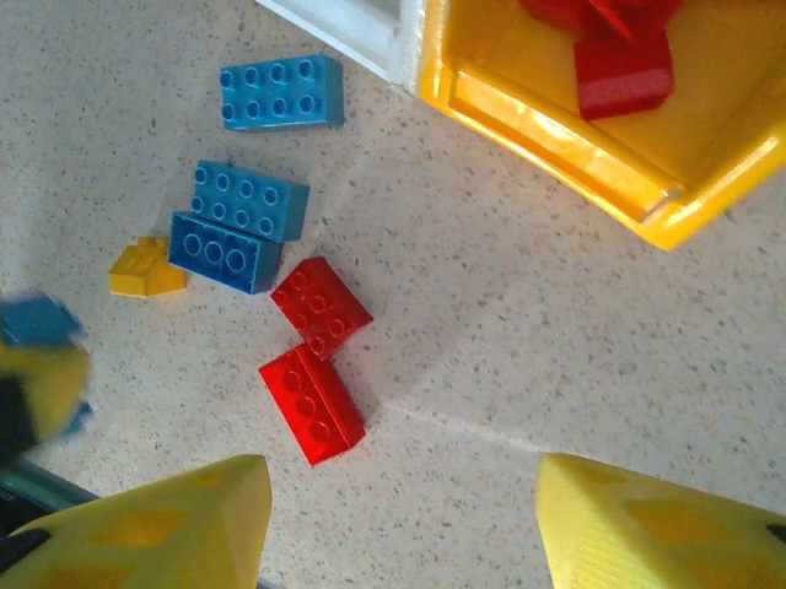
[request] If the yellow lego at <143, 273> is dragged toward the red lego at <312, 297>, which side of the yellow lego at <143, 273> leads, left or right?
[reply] Right
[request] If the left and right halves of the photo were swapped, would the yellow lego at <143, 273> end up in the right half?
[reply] Yes
